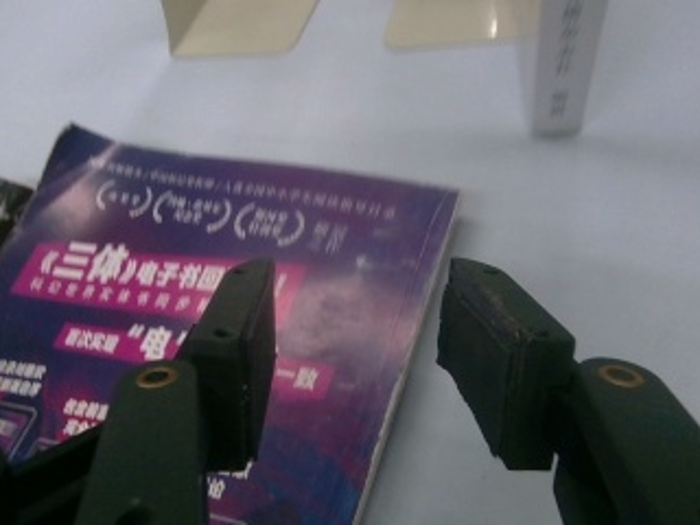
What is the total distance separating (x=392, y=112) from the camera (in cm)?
19.2

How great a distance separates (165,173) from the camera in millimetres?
189

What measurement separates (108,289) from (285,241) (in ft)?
0.24

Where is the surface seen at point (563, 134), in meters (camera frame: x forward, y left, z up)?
(0.164, -0.071, 0.043)

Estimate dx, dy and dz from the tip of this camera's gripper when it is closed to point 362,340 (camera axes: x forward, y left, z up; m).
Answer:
(0.031, -0.002, -0.017)

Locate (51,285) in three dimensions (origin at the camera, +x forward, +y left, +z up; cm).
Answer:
(18.3, 12.0, -0.9)

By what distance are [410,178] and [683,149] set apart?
0.272 feet

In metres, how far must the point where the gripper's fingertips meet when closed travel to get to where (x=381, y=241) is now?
0.04

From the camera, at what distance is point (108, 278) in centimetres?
17.6

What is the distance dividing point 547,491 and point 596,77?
135mm

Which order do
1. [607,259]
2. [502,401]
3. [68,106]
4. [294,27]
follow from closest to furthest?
[502,401] → [607,259] → [294,27] → [68,106]

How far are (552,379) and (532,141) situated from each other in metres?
0.12

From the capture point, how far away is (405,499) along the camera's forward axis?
12.9 centimetres

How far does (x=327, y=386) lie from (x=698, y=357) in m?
0.10

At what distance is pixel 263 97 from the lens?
0.725 feet

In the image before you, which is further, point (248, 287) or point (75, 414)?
point (75, 414)

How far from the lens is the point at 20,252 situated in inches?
7.72

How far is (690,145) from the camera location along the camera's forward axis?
149mm

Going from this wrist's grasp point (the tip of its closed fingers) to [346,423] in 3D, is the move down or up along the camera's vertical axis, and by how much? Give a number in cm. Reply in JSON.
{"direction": "down", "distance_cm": 3.9}

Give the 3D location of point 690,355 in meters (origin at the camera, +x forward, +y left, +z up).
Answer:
(0.125, -0.086, -0.024)

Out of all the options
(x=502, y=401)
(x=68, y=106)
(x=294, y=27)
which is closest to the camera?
(x=502, y=401)

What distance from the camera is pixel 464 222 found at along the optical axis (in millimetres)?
161

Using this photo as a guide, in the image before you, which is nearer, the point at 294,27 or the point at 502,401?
the point at 502,401

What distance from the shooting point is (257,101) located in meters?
0.22

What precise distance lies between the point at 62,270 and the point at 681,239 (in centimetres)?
21.4

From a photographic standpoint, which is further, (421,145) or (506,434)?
(421,145)

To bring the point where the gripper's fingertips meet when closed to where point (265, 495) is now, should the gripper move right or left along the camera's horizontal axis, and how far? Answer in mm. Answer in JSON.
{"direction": "left", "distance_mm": 25}
